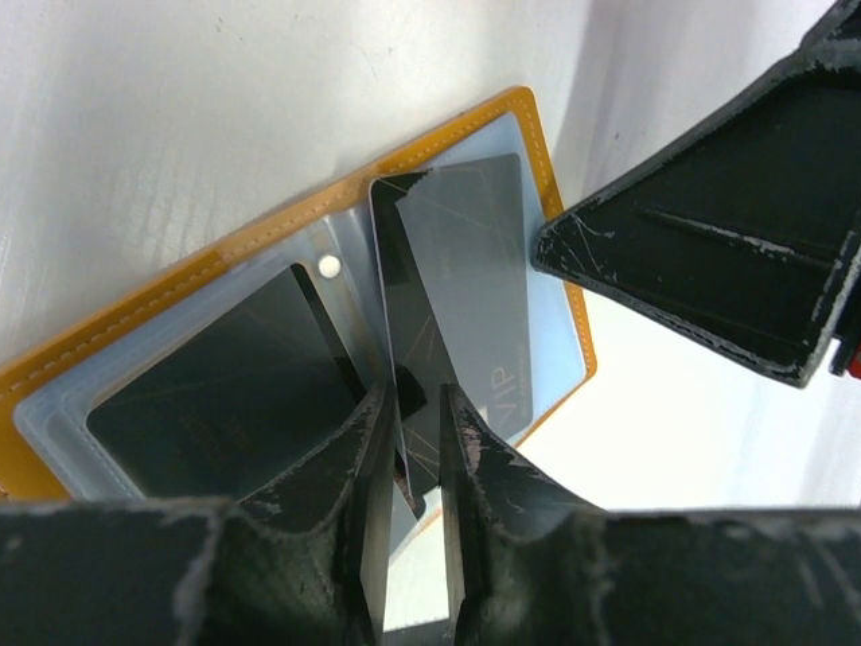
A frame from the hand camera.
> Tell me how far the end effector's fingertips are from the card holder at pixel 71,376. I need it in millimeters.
~77 mm
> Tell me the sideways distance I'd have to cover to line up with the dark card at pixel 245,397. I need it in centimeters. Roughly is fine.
left: 4 cm
